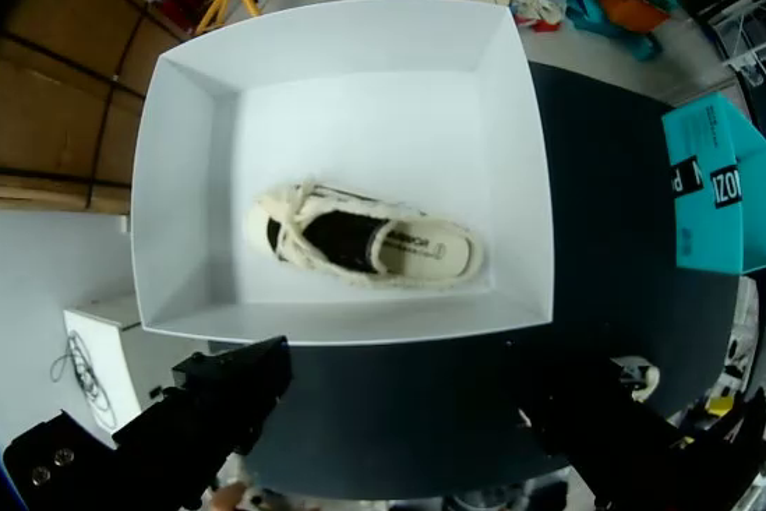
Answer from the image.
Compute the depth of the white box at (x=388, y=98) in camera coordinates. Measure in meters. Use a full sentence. In camera coordinates, the white box at (x=388, y=98) has a depth of 0.339 m.
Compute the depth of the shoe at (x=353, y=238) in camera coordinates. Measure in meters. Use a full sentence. In camera coordinates, the shoe at (x=353, y=238) has a depth of 0.279 m.
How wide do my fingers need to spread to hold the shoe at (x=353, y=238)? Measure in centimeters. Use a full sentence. For the shoe at (x=353, y=238), the width is 8.0 cm.
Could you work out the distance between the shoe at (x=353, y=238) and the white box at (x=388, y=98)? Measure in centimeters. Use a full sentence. As the crow flies, the shoe at (x=353, y=238) to the white box at (x=388, y=98) is 18.9 cm.
